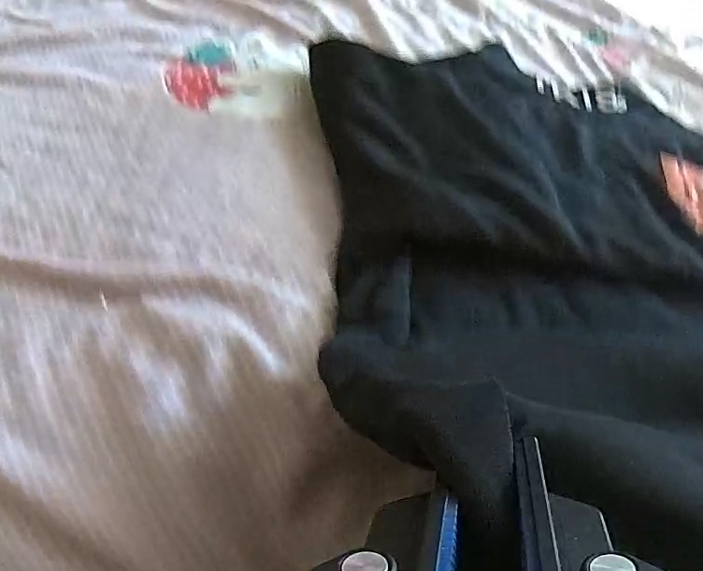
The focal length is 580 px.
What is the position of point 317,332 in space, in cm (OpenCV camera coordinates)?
(-1.3, 1.8, 22.4)

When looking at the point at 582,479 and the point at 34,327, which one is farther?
the point at 34,327

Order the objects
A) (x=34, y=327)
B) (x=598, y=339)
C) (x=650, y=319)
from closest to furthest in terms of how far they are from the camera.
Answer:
(x=34, y=327)
(x=598, y=339)
(x=650, y=319)

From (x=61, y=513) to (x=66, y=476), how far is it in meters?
0.013

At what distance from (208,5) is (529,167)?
271 mm

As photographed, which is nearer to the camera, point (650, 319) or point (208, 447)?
point (208, 447)

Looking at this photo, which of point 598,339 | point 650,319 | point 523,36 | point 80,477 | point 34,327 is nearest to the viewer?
point 80,477

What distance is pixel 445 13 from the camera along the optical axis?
457mm

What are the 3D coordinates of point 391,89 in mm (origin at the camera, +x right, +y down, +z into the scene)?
(19, -111, 312)

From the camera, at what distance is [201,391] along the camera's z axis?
19.7 centimetres

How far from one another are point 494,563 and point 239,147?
249mm

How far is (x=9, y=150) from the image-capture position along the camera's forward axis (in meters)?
0.268

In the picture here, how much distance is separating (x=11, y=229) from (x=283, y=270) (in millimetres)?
135

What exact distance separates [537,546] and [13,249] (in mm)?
244

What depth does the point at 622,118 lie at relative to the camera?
0.401 metres

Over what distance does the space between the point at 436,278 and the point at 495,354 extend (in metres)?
0.046

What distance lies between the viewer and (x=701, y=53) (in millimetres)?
625

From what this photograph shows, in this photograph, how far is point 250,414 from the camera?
19.6cm

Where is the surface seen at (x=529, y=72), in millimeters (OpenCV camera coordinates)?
(127, -163, 399)

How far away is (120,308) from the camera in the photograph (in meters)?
0.215

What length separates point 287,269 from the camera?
246 mm

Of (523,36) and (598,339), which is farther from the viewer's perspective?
(523,36)

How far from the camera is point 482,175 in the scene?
286mm
